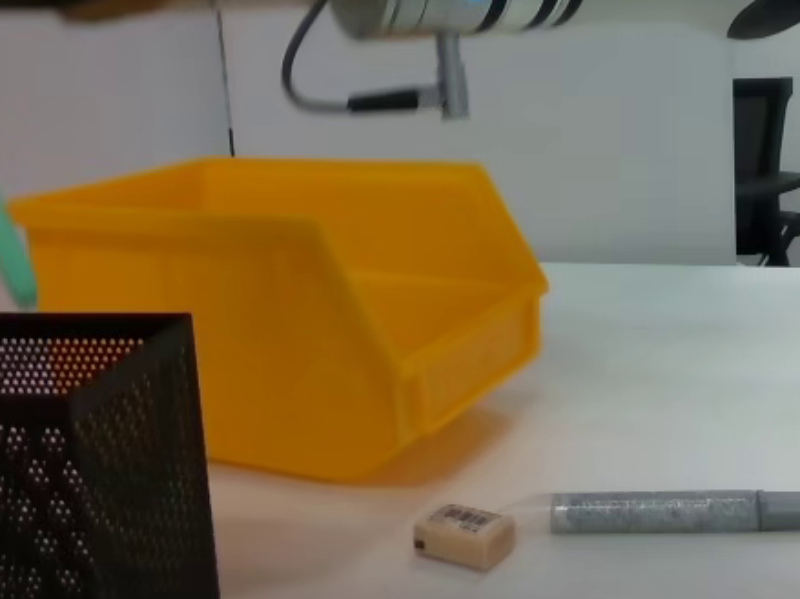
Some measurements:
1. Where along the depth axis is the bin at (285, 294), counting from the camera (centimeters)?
45.4
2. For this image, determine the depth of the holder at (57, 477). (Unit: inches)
11.5
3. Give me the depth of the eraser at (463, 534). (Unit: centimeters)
40.4
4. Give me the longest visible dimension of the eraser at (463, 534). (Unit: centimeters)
3.8
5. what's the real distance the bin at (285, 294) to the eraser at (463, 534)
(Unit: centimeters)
12.1
